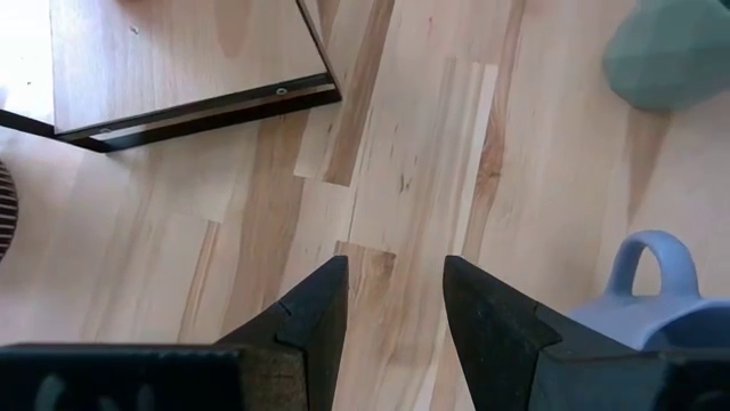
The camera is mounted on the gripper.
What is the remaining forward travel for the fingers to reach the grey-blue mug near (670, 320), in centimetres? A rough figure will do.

3 centimetres.

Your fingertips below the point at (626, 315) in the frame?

No.

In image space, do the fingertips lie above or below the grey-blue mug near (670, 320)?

Above.

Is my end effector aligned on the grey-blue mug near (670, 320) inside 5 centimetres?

No.

